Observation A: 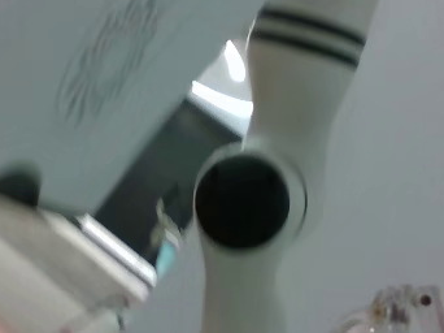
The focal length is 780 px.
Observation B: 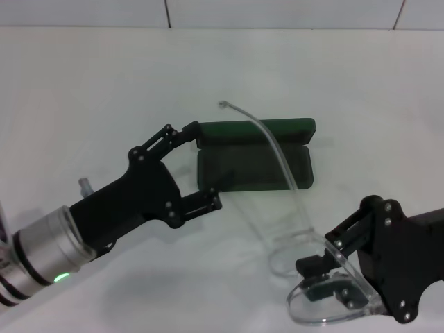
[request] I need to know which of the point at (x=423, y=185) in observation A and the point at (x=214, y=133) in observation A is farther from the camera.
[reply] the point at (x=214, y=133) in observation A
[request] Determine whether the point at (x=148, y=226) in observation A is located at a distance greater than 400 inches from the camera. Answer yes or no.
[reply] no
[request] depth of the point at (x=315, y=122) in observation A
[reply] 19.3 inches
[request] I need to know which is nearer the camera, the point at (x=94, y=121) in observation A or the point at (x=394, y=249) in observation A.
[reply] the point at (x=94, y=121) in observation A
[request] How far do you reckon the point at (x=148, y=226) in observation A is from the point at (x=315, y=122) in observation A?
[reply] 199.1 inches
